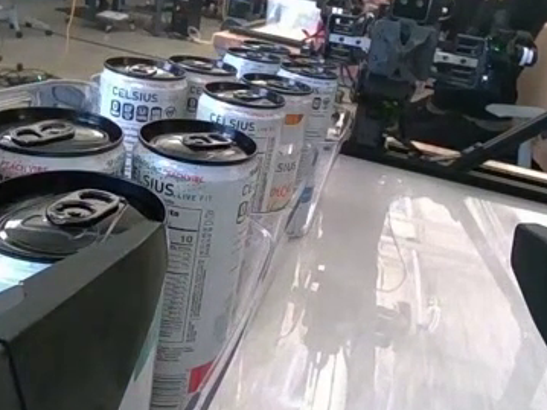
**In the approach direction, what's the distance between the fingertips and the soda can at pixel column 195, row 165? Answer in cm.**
9.8 centimetres

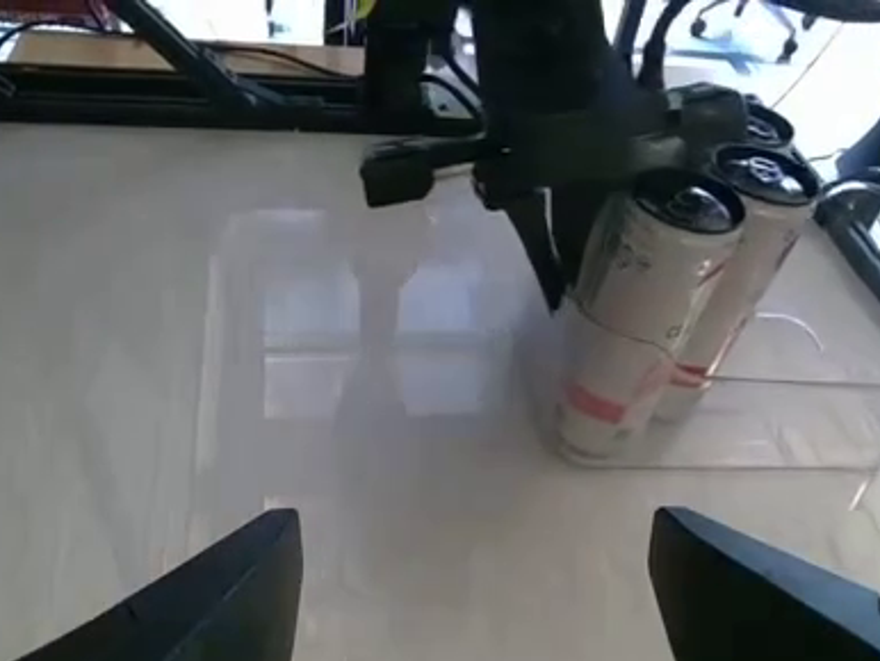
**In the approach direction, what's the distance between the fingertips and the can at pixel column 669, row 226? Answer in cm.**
24.5 centimetres

